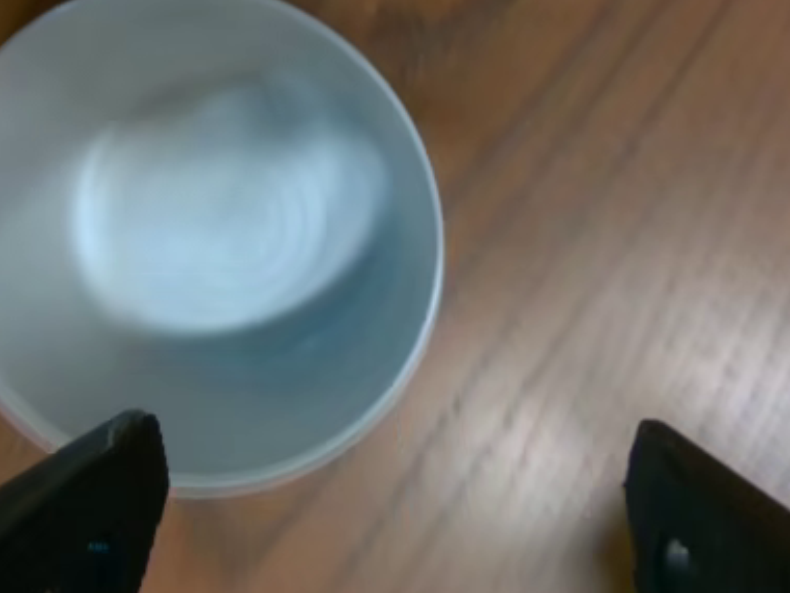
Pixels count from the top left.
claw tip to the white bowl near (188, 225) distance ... 12.5 cm
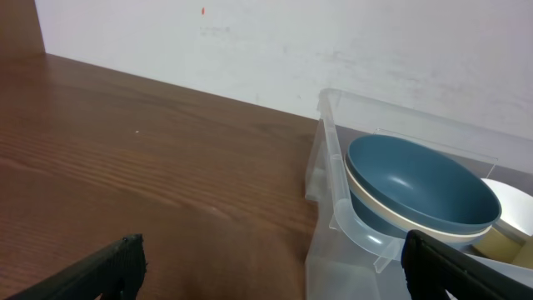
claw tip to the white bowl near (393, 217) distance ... 20.8 cm
